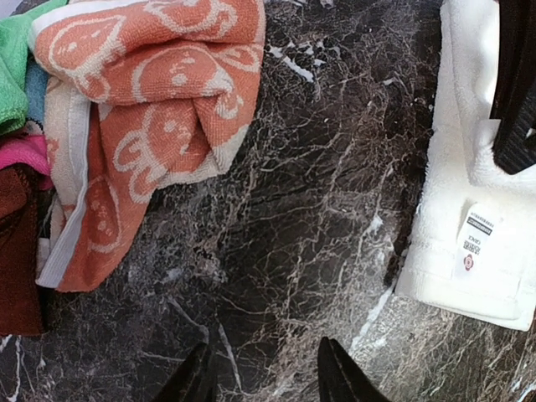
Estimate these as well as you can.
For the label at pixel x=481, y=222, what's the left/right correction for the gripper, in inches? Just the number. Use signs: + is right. +5.2
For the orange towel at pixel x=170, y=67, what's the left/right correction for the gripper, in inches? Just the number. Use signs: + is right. -1.9
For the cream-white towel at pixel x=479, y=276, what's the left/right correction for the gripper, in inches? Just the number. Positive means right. +5.2
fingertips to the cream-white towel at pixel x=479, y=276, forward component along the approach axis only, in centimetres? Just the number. 4.5
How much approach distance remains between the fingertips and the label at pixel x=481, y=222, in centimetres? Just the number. 6.0
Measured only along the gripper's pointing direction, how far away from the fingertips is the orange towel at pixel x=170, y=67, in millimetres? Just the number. 79
